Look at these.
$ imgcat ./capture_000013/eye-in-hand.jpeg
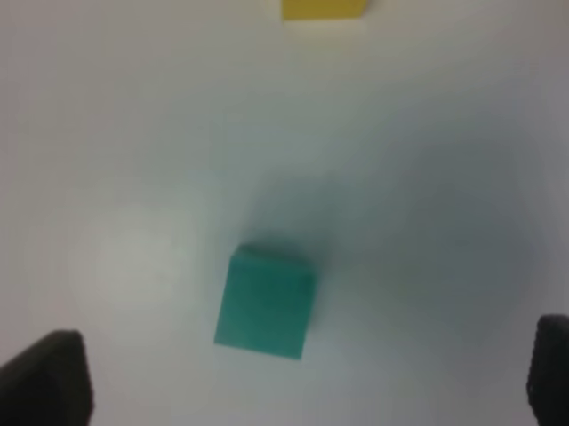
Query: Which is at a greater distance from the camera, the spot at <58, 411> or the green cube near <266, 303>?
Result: green cube near <266, 303>
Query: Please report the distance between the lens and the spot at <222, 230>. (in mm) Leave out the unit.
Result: 271
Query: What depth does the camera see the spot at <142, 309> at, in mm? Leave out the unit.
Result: 270
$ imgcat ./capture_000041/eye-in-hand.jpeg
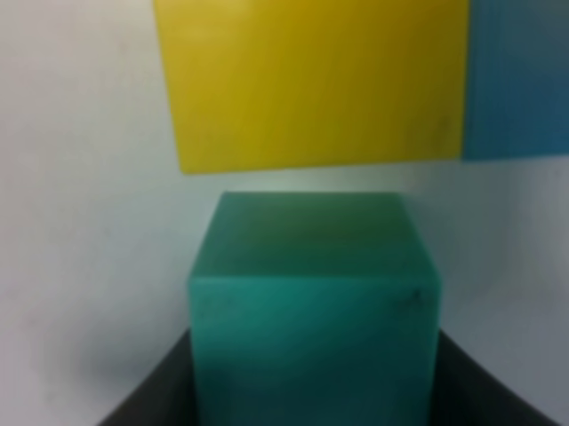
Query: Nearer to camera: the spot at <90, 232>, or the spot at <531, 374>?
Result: spot at <531, 374>
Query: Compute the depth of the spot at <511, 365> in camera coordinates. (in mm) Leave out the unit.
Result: 110
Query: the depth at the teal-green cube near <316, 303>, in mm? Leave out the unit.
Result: 92
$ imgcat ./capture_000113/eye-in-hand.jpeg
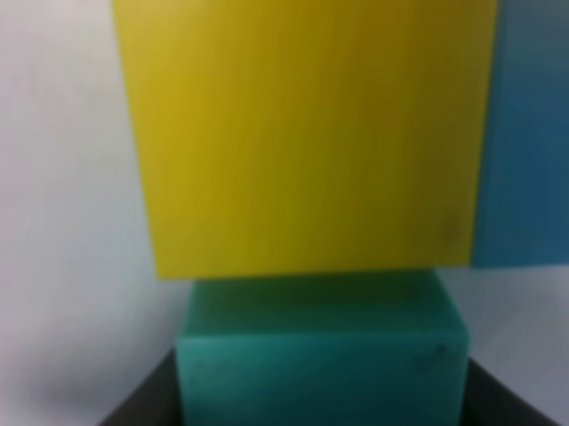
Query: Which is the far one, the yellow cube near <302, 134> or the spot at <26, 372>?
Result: spot at <26, 372>
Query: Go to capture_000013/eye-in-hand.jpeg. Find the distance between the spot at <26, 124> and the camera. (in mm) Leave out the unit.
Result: 269
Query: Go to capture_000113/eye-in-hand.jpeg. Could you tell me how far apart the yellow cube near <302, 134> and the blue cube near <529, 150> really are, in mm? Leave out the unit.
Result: 31
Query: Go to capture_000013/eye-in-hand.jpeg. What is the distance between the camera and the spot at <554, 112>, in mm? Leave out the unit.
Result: 273
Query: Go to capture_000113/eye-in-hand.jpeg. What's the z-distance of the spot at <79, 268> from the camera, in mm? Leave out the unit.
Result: 113
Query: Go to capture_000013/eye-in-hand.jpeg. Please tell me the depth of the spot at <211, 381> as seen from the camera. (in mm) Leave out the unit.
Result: 271
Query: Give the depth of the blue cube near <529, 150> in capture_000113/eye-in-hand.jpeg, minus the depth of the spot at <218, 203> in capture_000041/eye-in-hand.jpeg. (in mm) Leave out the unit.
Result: -45
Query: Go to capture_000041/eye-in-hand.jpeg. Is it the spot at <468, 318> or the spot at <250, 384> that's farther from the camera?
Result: spot at <468, 318>
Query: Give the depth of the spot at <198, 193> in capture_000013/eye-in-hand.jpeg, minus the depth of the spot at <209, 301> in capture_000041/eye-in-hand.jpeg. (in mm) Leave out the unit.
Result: 179
